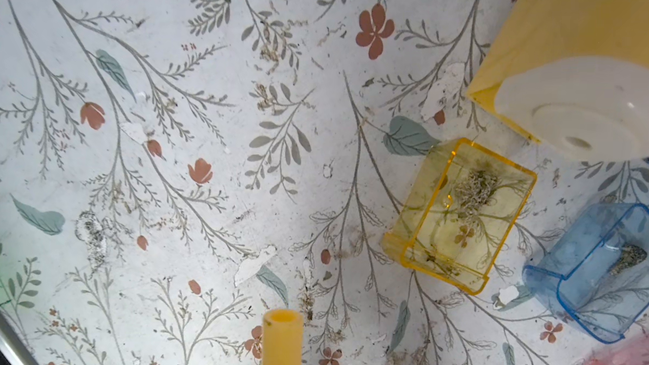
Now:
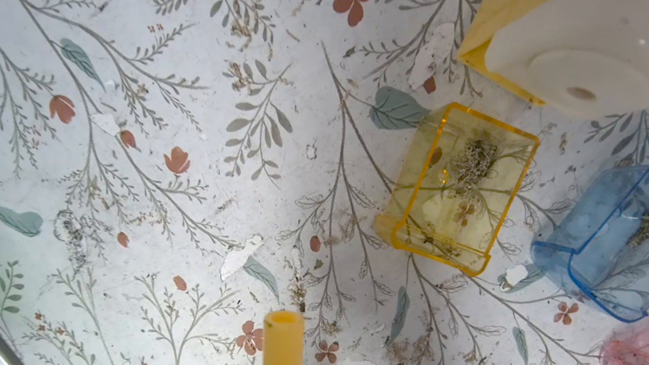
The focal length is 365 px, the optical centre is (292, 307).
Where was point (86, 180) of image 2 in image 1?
[110, 184]
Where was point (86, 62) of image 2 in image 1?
[119, 73]
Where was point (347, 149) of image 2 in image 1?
[360, 171]
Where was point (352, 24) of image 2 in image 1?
[372, 58]
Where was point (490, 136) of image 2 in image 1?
[491, 168]
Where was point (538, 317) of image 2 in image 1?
[526, 334]
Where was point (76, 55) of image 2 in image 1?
[110, 66]
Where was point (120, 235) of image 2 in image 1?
[140, 238]
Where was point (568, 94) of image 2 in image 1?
[567, 142]
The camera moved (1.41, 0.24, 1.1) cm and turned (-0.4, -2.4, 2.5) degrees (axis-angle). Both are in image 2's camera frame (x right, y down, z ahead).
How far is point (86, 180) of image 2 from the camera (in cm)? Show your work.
In image 1: (110, 184)
Lens distortion: small, but non-square pixels can throw off triangulation
Depth by eye ≈ 18.4 cm
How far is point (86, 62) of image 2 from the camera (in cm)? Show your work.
In image 1: (119, 73)
Lens distortion: small, but non-square pixels can throw off triangulation
Depth by eye ≈ 16.7 cm
